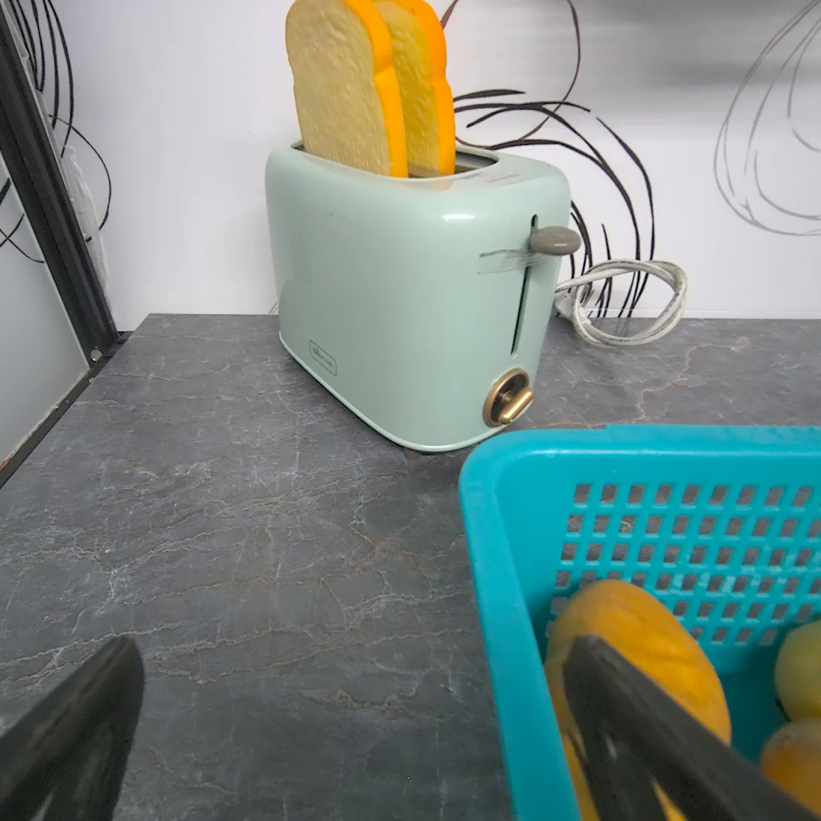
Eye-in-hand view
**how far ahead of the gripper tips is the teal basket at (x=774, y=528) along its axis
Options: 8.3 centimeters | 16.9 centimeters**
8.3 centimeters

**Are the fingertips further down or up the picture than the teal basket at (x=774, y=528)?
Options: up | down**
down

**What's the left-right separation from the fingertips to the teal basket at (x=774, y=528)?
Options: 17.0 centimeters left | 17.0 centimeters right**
17.0 centimeters right

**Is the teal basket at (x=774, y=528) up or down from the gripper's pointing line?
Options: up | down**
down

